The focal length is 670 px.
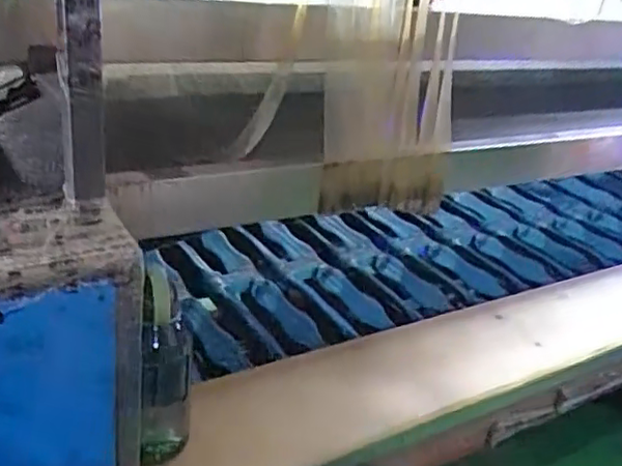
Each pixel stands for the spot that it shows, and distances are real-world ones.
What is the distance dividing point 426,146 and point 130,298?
620 millimetres

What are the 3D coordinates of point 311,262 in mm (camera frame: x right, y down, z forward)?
(1, 74, 1666)

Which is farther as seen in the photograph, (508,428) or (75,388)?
(508,428)

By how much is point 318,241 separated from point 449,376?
0.716 metres

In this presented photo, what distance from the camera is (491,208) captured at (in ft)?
6.650

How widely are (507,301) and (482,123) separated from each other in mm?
405

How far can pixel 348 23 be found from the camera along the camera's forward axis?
3.255 feet

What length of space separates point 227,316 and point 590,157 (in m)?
0.877

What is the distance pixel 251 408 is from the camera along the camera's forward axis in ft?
3.434

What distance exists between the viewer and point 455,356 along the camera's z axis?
1220 mm

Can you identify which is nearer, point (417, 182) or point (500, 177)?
point (417, 182)

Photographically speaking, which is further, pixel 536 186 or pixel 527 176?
pixel 536 186

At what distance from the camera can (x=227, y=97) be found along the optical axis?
1399 mm

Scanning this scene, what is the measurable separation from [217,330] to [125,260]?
28.05 inches

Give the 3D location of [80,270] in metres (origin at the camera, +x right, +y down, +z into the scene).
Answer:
(-0.246, 0.040, 0.710)

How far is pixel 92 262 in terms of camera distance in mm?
716

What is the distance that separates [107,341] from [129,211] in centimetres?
25.9

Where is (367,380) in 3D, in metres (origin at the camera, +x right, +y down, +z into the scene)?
(0.097, 0.255, 1.150)

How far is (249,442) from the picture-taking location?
100.1 centimetres

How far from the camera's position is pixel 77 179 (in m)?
0.926

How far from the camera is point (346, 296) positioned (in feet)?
5.484

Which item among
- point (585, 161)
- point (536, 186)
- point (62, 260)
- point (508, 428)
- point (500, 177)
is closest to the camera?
point (62, 260)

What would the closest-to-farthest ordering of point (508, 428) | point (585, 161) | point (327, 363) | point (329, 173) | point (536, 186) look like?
1. point (329, 173)
2. point (327, 363)
3. point (585, 161)
4. point (508, 428)
5. point (536, 186)
